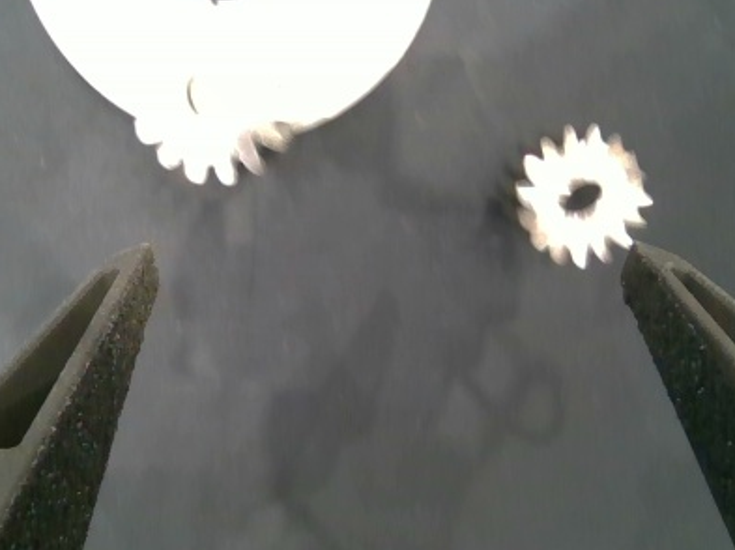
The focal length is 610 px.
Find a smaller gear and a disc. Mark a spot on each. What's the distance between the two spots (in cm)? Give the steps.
Smaller gear: pixel (584, 197), depth ~ 20.3 cm
Disc: pixel (363, 38), depth ~ 20.4 cm
Offset across the image ~ 9.1 cm
Depth offset = 20.4 - 20.3 = 0.1 cm
Distance = sqrt(offset across the image**2 + depth offset**2) = sqrt(9.1**2 + 0.1**2) = 9.1 cm
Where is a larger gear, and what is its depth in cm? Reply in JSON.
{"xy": [217, 131], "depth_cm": 21.5}
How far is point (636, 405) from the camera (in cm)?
24.9
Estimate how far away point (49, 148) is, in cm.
22.2
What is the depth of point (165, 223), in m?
0.230
